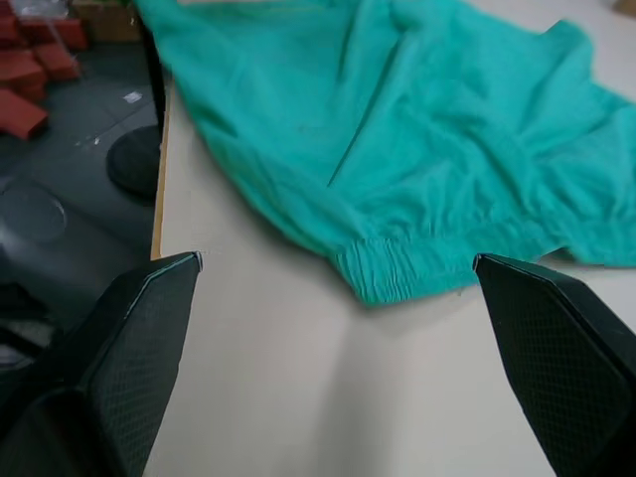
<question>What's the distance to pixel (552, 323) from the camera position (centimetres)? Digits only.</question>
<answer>7.1</answer>
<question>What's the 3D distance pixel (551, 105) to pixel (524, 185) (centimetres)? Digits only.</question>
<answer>11.2</answer>
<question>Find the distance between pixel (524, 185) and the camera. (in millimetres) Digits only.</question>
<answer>219</answer>
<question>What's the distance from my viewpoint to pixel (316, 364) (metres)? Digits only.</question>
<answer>0.157</answer>
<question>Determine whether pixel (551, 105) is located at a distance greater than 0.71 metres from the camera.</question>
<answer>nope</answer>
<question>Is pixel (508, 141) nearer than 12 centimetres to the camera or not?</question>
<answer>nope</answer>
